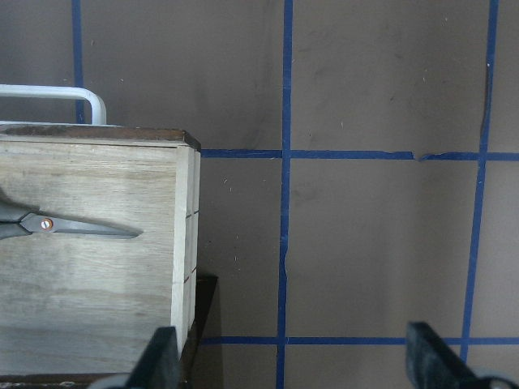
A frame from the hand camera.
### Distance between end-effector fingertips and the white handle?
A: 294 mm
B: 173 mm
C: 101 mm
A

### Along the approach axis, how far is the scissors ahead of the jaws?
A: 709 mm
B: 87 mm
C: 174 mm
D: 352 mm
C

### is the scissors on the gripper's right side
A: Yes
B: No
B

